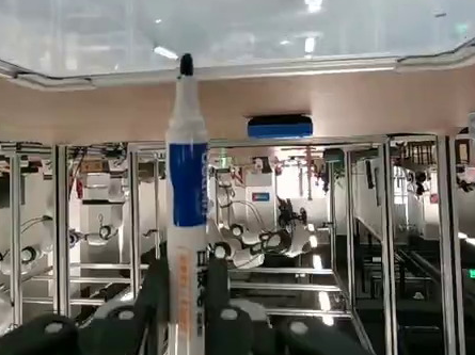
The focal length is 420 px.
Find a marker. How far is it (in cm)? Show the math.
Position in the image: (187, 138)
Edge pixels: (171, 225), (205, 225)
Apparent size = 205 − 171 = 34 px
True size ≈ 1.1 cm
Depth = focal length × true size / apparent size = 420 × 1.1 / 34 = 13.6 cm
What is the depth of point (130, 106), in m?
0.49
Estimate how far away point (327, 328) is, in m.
0.10
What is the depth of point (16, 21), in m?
0.18
